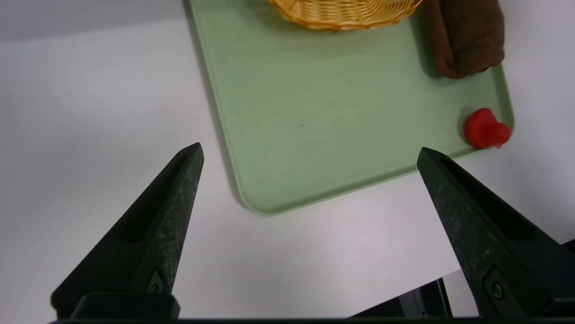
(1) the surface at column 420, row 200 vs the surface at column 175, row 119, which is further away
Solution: My answer is the surface at column 420, row 200.
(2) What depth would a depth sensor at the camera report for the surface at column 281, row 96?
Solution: Roughly 325 mm.
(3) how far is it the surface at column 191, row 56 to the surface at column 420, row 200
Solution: Looks like 319 mm.
